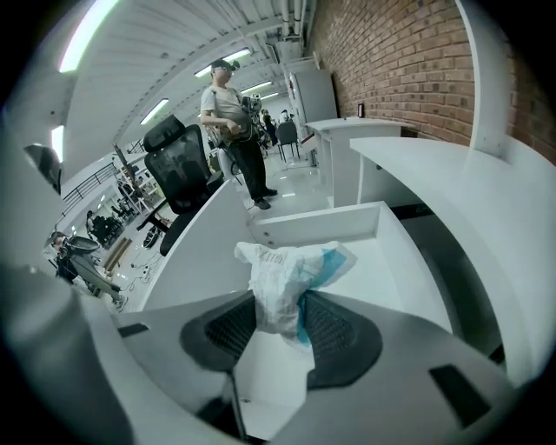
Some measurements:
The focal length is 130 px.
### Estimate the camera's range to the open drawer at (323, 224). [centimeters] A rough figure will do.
27 cm

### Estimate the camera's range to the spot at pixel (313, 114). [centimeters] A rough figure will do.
160 cm

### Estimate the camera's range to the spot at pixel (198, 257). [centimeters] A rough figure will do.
16 cm

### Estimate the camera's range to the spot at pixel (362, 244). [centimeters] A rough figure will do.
27 cm

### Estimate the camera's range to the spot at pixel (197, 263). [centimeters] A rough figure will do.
15 cm

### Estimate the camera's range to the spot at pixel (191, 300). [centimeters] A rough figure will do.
13 cm

